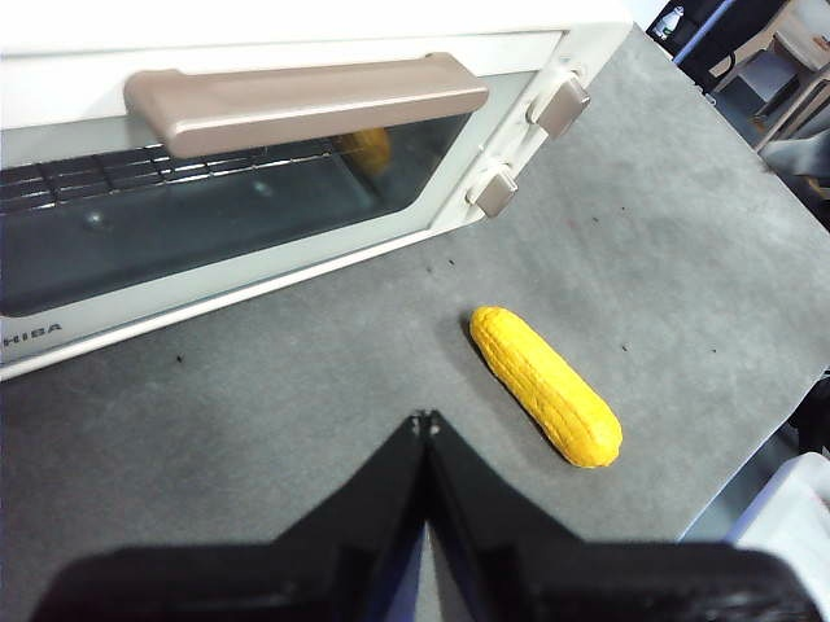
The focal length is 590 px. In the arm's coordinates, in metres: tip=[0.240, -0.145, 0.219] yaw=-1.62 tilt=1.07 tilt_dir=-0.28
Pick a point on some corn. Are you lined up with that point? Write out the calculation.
Corn: pixel (545, 384)
Spot straight below the gripper: below the picture
Gap right in the picture ≈ 0.162 m
Gap up in the picture ≈ 0.153 m
Picture right, in the arm's axes = (cos(yaw), sin(yaw)) = (cos(-1.62), sin(-1.62)) = (-0.049, -0.999)
Picture up, in the arm's axes = (-sin(yaw), cos(yaw)) = (0.999, -0.049)
Move = gap right * picture right + gap up * picture up = 0.162 * (-0.049, -0.999) + 0.153 * (0.999, -0.049) = (0.145, -0.169) m
Target = tip + move = (0.240, -0.145) + (0.145, -0.169) = (0.385, -0.314) m
Distance to move = sqrt(0.145^2 + (-0.169)^2) = 0.223 m
Lined up (within 0.02 m)? 0.223 >= 0.02, so no
